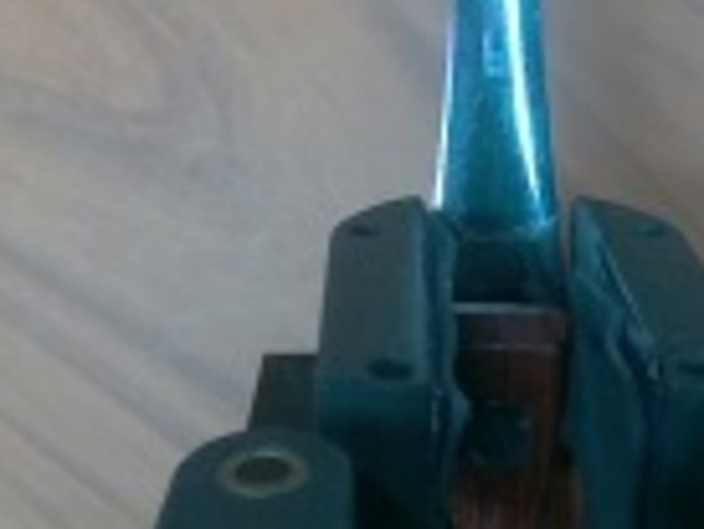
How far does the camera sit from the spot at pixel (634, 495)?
About 7.7 cm from the camera.
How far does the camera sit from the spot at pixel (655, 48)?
About 11.7 cm from the camera.
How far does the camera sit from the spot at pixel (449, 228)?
About 9.8 cm from the camera.
